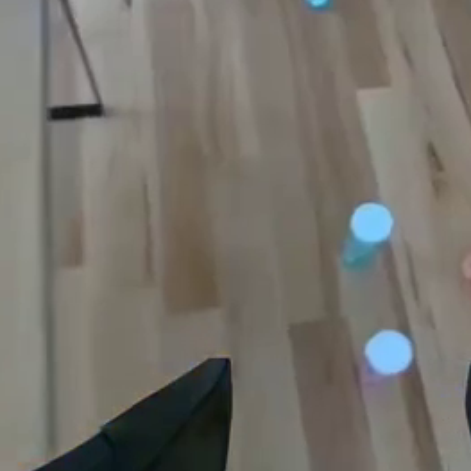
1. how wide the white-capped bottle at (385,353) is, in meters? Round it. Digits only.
0.03
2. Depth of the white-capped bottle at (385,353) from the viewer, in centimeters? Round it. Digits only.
35
